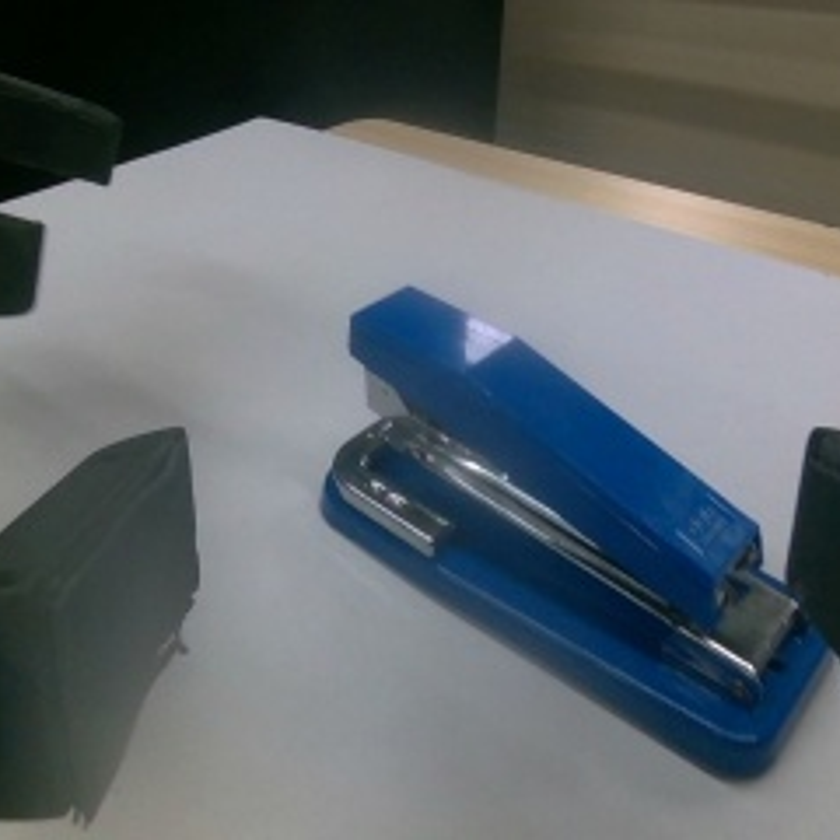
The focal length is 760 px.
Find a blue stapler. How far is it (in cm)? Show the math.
Position in the image: (502, 491)
Endpoints: (368, 398), (809, 682)
Size in pixels = sqrt((809 - 368)^2 + (682 - 398)^2) = 525 px
Physical size: about 12.7 cm
Depth = focal length * physical size / size in pixels = 760 * 12.7 / 525 = 18.4 cm
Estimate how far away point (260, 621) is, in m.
0.193
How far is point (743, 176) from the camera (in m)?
1.345
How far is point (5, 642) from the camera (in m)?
0.061
